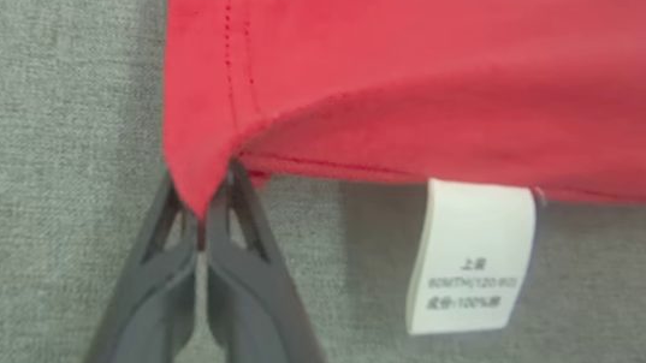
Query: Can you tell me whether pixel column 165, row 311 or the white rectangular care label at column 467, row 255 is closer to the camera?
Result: Pixel column 165, row 311
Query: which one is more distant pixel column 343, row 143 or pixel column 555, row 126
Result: Pixel column 555, row 126
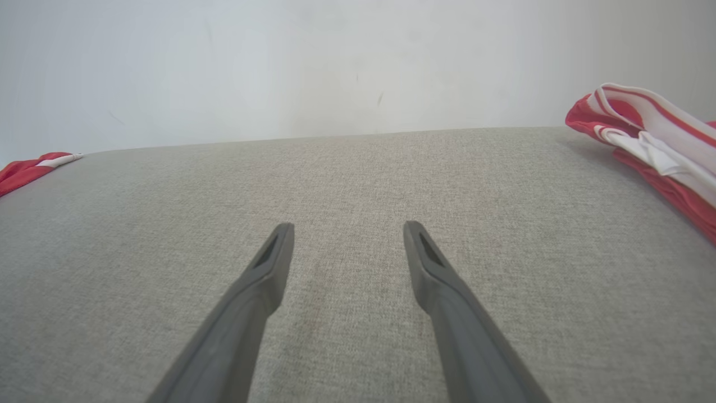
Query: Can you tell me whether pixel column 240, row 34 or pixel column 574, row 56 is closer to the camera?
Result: Pixel column 574, row 56
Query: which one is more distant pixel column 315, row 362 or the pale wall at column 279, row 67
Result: The pale wall at column 279, row 67
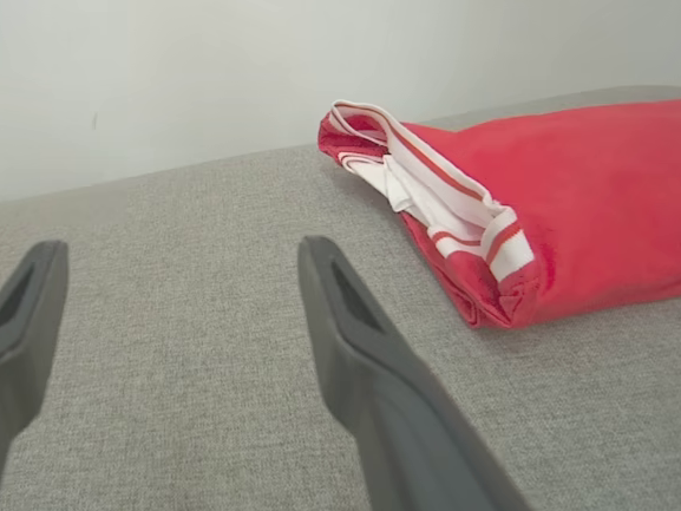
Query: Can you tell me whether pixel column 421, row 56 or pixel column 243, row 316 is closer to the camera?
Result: Pixel column 243, row 316
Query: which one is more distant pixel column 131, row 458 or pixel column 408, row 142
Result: Pixel column 408, row 142
